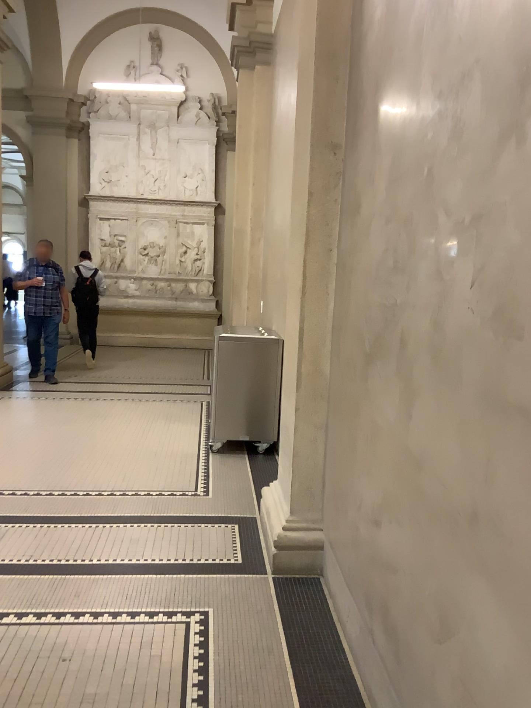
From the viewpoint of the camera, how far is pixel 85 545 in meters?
3.24

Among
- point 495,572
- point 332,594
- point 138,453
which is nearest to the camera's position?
point 495,572

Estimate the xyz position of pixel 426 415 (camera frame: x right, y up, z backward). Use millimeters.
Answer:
(461, -182, -1707)

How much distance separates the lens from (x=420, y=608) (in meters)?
1.69

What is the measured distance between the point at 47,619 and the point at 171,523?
1.11 meters

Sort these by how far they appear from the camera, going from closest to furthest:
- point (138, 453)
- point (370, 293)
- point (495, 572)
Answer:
point (495, 572) < point (370, 293) < point (138, 453)

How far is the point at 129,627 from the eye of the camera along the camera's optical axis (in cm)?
250

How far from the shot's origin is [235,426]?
16.3 ft

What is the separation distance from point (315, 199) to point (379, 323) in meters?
0.96

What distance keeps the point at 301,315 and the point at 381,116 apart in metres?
1.08

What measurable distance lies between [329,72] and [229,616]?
2.57 m

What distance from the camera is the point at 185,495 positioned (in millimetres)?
4004

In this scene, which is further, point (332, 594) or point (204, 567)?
point (204, 567)

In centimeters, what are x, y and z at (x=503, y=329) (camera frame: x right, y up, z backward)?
(51, 5, -127)

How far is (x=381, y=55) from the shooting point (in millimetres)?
2256

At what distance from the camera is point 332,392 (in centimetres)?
304

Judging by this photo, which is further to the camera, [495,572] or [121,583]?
[121,583]

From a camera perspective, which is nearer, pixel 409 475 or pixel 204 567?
pixel 409 475

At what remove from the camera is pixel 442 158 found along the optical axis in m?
1.64

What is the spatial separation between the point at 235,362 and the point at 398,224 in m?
3.00

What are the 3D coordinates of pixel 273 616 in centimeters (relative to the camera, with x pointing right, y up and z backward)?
(3, -119, -265)

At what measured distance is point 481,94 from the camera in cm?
141

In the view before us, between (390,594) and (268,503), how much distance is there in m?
1.52
